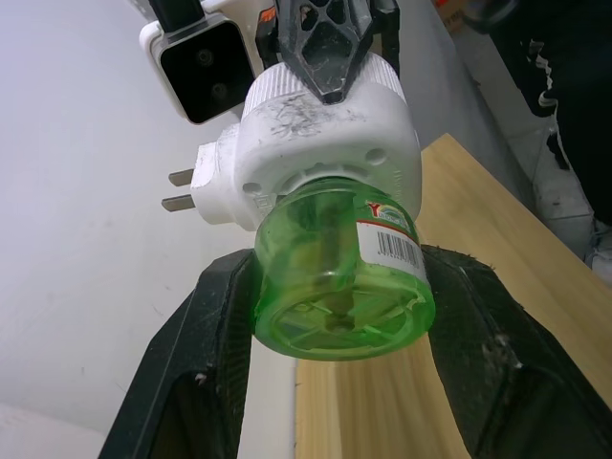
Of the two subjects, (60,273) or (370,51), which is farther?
(60,273)

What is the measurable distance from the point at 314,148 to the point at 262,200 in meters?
0.023

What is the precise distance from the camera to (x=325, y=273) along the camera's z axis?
74mm

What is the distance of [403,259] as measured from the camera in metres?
0.077

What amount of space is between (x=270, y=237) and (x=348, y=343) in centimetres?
3.2

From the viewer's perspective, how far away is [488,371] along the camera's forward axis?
0.212 ft

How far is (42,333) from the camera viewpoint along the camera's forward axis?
313 mm

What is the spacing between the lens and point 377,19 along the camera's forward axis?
115 mm

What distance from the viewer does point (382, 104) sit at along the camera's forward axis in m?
0.095

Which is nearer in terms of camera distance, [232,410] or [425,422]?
[232,410]

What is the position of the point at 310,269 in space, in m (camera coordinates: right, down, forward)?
(0.001, 0.008, 0.076)

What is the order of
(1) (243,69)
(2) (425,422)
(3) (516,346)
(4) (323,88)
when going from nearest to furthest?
(3) (516,346), (4) (323,88), (1) (243,69), (2) (425,422)

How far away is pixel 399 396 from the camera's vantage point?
1.130 feet

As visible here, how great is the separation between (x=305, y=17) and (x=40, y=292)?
347 millimetres

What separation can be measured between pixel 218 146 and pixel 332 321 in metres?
0.076

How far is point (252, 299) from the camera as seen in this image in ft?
0.279

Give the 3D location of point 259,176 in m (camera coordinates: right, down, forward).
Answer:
(-0.012, -0.014, 0.099)

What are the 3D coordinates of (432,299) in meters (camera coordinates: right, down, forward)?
(0.026, 0.015, 0.078)

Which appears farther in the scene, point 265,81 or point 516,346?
point 265,81

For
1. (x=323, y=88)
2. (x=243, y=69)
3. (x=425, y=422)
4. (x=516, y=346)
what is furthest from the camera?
(x=425, y=422)

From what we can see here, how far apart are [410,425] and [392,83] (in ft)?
1.007

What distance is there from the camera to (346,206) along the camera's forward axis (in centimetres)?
8.4

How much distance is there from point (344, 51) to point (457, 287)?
0.065 m
